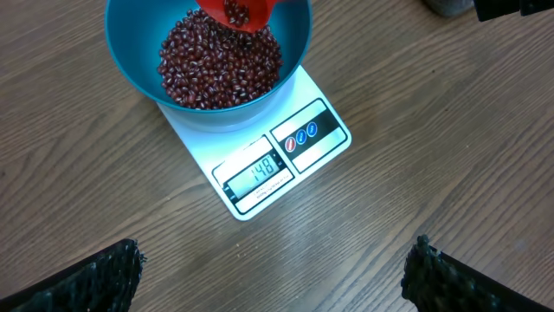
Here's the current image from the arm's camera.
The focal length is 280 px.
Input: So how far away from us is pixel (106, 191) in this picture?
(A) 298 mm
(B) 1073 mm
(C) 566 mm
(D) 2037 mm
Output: A
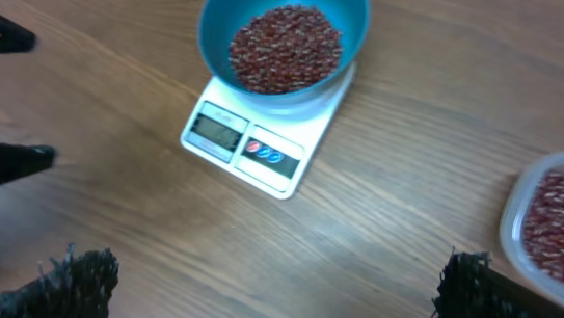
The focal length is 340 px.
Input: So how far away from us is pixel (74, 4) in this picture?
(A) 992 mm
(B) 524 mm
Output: B
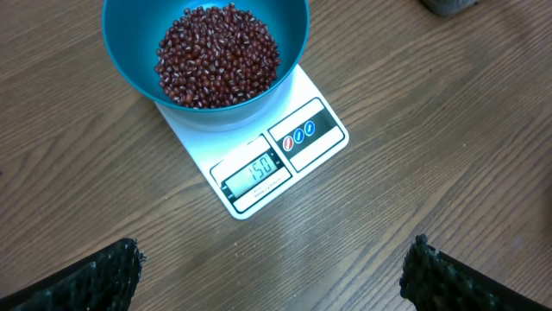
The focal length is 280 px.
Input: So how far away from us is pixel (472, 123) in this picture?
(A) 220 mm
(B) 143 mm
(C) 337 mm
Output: C
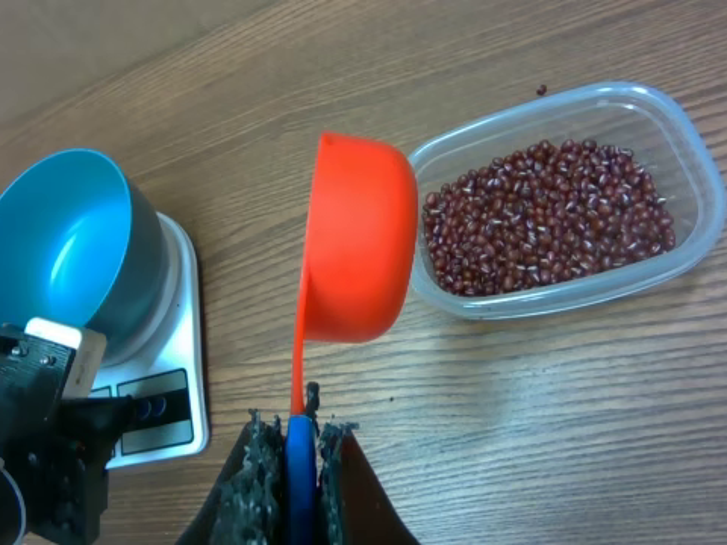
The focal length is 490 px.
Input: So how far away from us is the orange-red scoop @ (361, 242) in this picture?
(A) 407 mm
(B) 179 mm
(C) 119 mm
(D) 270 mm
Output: C
